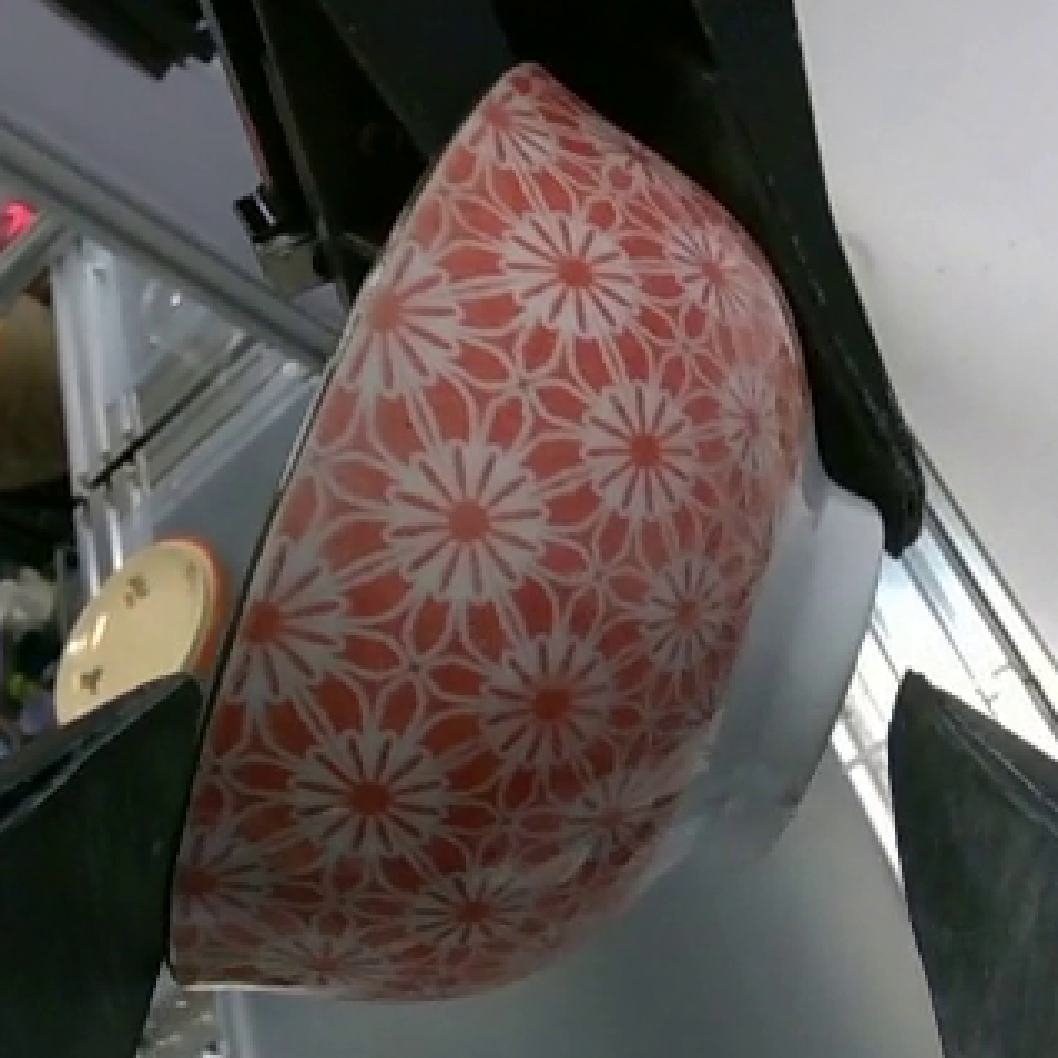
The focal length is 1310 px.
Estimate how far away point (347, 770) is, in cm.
11.3
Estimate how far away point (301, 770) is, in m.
0.112
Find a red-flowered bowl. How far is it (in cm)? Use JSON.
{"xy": [500, 600], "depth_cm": 11.4}
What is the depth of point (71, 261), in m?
1.267
